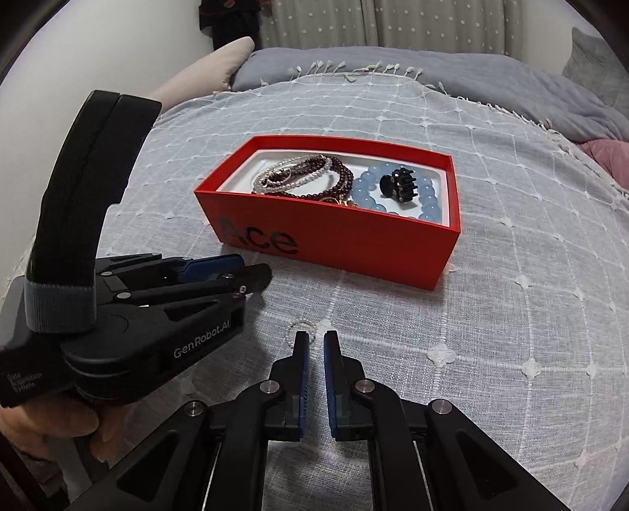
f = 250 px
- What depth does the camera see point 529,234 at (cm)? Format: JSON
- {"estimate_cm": 16.9}
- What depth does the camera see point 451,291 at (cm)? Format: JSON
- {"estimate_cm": 14.9}
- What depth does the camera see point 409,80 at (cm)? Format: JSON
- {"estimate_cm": 46.7}
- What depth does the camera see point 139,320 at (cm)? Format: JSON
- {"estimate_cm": 7.0}
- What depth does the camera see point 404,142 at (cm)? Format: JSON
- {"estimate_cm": 28.8}
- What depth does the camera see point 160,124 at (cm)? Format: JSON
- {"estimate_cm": 59.4}
